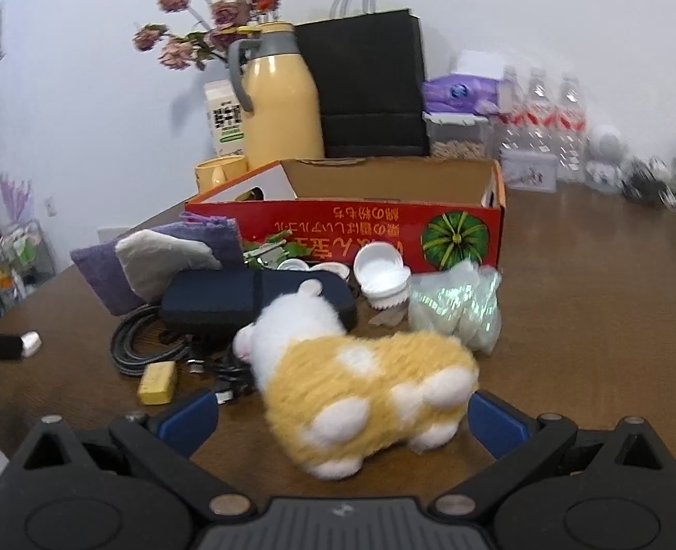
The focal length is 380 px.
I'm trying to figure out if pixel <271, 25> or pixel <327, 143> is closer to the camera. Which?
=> pixel <271, 25>
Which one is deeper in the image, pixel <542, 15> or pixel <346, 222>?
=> pixel <542, 15>
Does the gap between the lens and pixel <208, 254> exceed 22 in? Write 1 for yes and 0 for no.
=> 0
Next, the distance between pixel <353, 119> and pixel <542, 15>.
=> ~18 in
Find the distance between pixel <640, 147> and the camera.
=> ~23 in
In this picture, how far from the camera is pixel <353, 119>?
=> ~27 in
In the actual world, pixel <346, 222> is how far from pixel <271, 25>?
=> ~17 in
